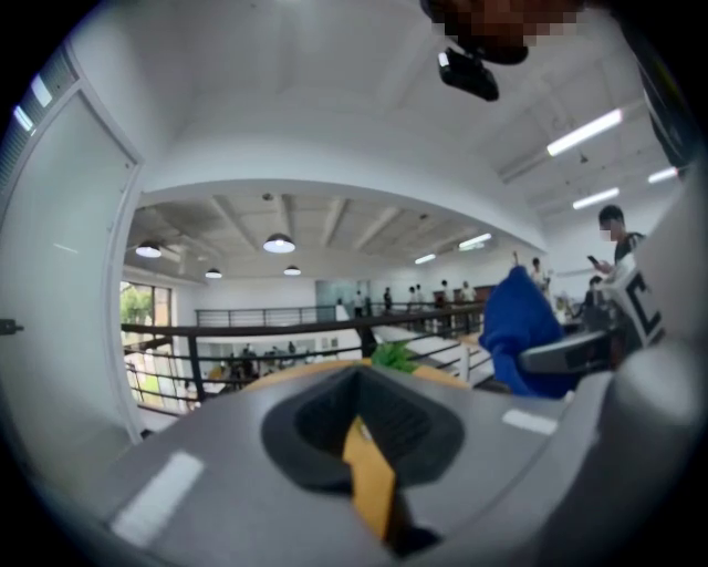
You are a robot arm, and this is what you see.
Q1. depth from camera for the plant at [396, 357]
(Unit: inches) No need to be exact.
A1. 17 in

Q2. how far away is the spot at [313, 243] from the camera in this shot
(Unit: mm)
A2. 5376 mm

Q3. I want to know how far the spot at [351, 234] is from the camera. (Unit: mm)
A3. 5036 mm

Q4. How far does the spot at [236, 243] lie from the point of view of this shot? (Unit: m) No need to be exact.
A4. 4.32 m

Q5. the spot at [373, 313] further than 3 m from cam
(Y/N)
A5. Y

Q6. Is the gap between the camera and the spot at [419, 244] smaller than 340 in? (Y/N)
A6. Y

